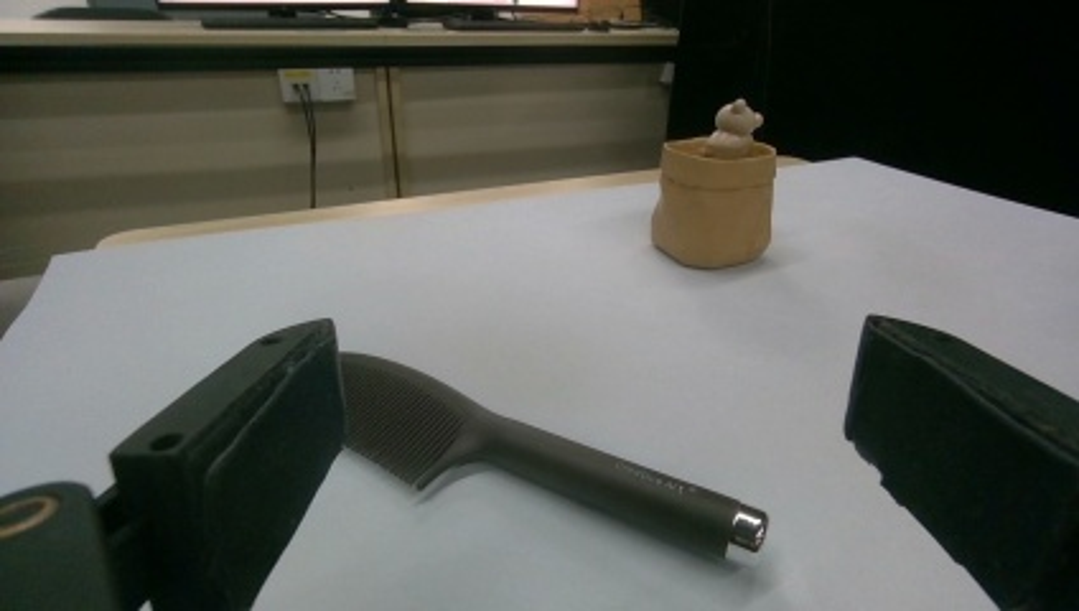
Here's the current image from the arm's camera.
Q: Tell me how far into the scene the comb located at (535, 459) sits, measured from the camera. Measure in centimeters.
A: 21.0
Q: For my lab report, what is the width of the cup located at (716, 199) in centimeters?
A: 7.5
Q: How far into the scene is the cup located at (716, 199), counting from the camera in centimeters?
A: 36.1
